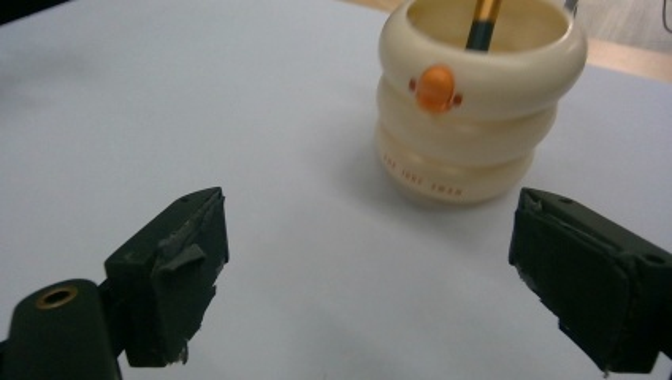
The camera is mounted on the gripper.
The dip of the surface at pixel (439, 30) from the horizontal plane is 80 deg.
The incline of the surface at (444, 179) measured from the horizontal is 69 deg.
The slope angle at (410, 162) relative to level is 72 deg.
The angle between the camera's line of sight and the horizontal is 50 deg.
